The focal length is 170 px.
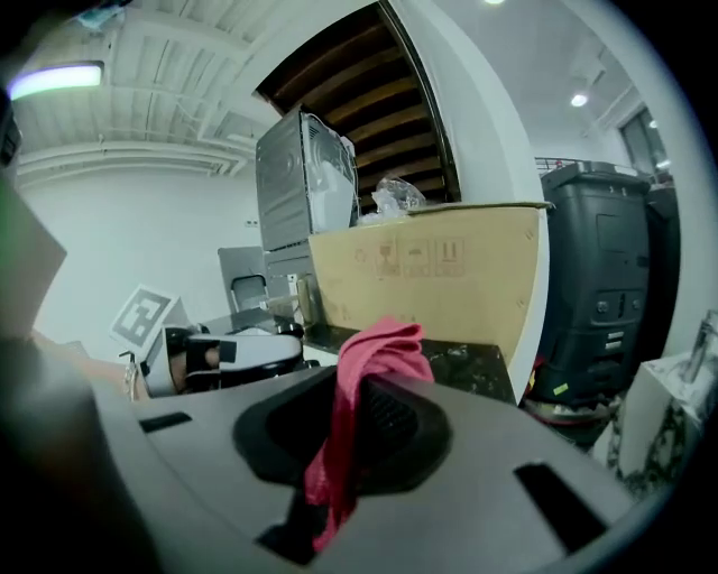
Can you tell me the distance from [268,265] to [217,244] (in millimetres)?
1587

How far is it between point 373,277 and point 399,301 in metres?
0.078

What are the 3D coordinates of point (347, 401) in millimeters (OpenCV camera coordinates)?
(-2, 72, 93)

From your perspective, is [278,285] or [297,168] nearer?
[297,168]

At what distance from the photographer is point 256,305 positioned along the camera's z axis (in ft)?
7.110

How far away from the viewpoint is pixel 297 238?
0.871 meters

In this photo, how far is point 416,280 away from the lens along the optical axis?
320 mm

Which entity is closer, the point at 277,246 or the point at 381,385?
the point at 381,385

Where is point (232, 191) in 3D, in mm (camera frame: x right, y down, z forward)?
(-1754, -1406, 2041)

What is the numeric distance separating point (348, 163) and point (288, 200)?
0.537 meters

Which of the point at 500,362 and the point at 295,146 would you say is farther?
the point at 295,146

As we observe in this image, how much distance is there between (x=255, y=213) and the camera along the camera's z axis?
92.98 inches

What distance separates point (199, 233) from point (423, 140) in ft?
9.287

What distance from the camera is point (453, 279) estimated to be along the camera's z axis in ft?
0.925

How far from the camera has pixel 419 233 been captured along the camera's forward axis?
0.942 feet

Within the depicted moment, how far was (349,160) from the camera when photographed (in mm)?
1053

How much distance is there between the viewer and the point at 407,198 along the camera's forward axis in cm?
42.7
